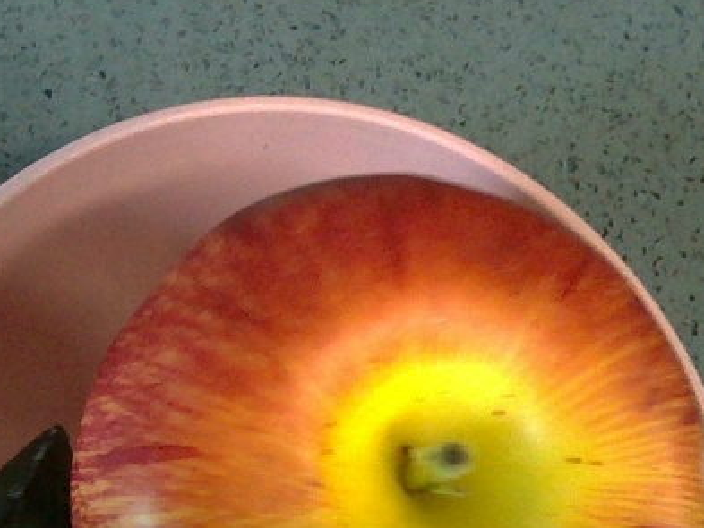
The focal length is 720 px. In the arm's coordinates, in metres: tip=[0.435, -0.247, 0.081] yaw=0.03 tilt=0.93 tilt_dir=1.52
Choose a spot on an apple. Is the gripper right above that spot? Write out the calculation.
Apple: at (391, 453)
Spot straight below the gripper: (327, 436)
Gap right in the image ~ 0.001 m
Gap up in the image ~ -0.008 m
Image right, in the arm's axes = (cos(yaw), sin(yaw)) = (cos(0.03), sin(0.03)) = (1.000, 0.030)
Image up, in the arm's axes = (-sin(yaw), cos(yaw)) = (-0.030, 1.000)
Move = gap right * image right + gap up * image up = 0.001 * (1.000, 0.030) + (-0.008) * (-0.030, 1.000) = (0.001, -0.008) m
New position = tip + move = (0.435, -0.247) + (0.001, -0.008) = (0.436, -0.255) m
Length of the move = sqrt(0.001**2 + (-0.008)**2) = 0.008 m
Lined up (within 0.02 m)? 0.008 < 0.02, so yes
